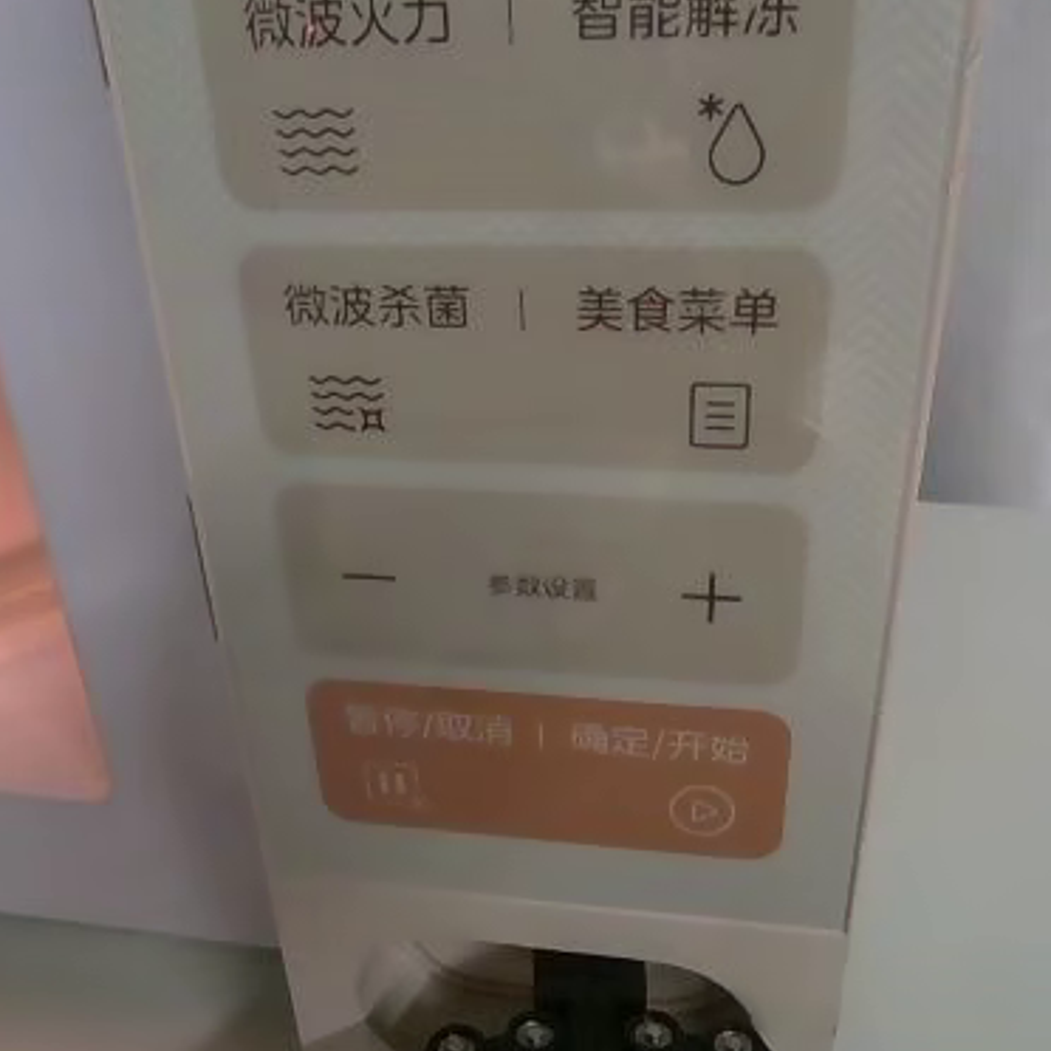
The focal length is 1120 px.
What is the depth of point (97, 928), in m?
0.226
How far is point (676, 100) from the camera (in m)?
0.098
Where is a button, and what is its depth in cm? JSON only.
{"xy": [444, 984], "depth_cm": 16.3}
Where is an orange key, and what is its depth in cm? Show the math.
Location: (546, 781)
Edge pixels: (316, 751), (786, 787)
Size in pixels = √((786 - 316)² + (787 - 751)²) = 471 px
True size ≈ 5.9 cm
Depth = focal length × true size / size in pixels = 1120 × 5.9 / 471 = 14.0 cm
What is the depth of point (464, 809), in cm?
14.3
